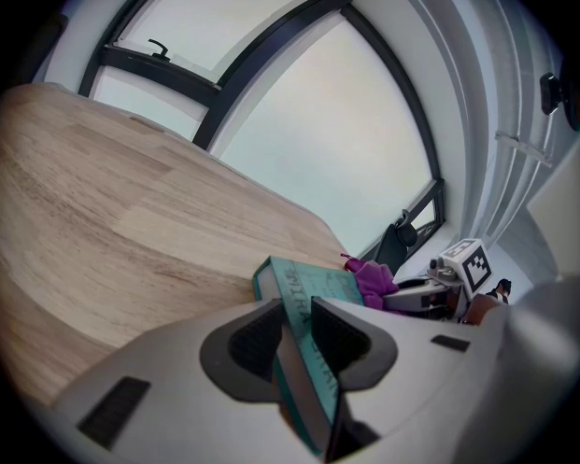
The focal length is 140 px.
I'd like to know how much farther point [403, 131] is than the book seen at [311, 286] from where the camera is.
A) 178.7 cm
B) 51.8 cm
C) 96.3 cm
B) 51.8 cm
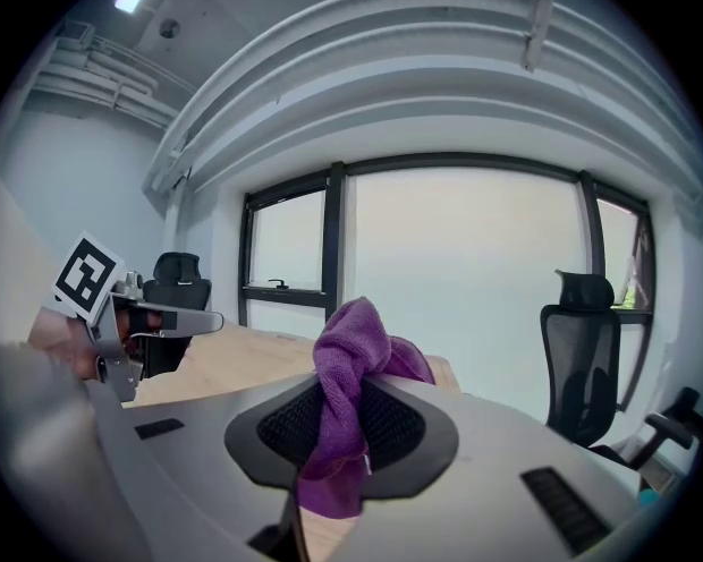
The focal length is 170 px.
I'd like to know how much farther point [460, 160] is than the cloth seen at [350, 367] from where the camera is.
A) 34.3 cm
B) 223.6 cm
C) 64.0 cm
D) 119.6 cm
C) 64.0 cm
